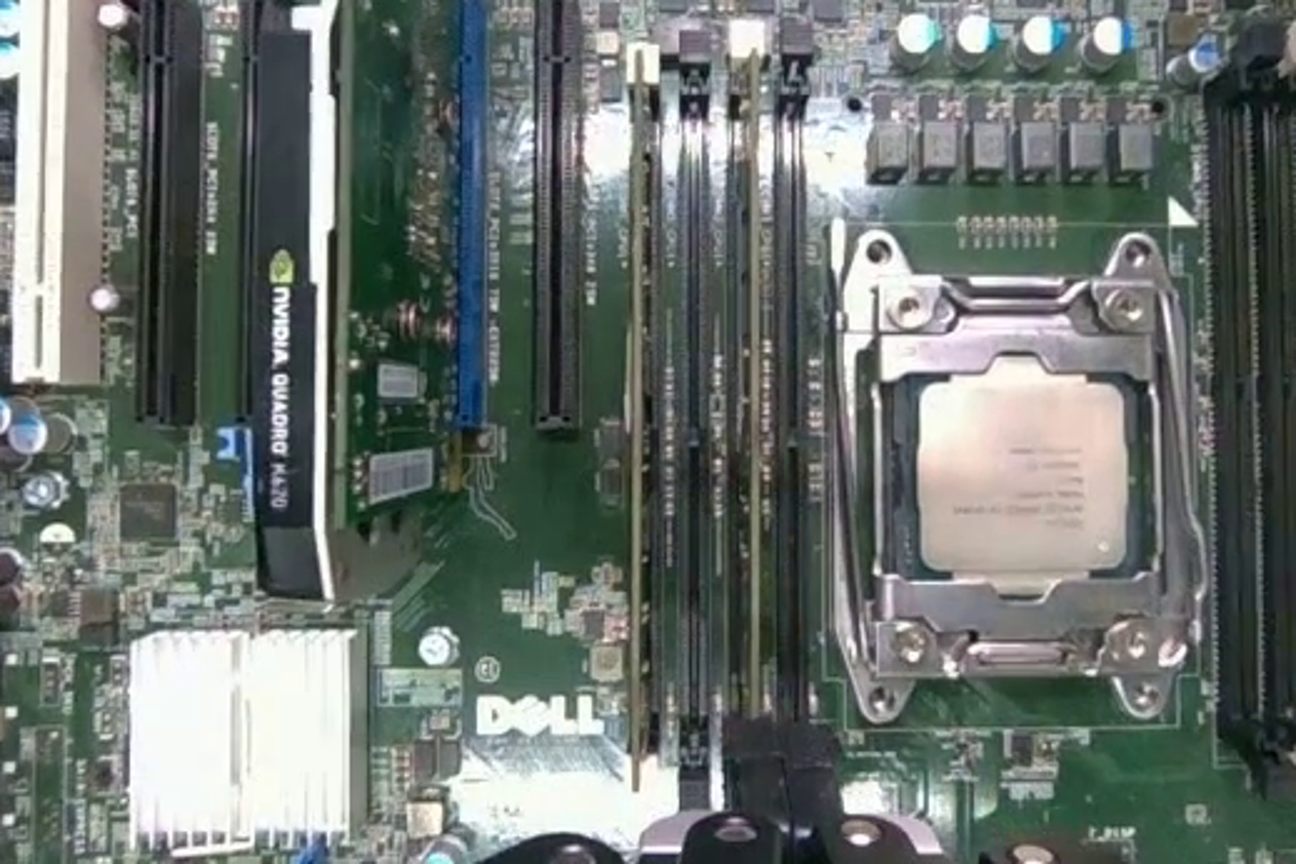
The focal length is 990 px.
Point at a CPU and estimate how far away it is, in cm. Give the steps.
Pixel: (1020, 480)
Edge pixels: (1022, 358), (1022, 578)
Size in pixels = 578 − 358 = 220 px
Physical size ≈ 4.5 cm
Distance from the camera = focal length × physical size / size in pixels = 990 × 4.5 / 220 = 20.2 cm
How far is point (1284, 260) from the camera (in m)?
0.211
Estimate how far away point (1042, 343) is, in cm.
20.5
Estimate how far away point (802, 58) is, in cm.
19.5
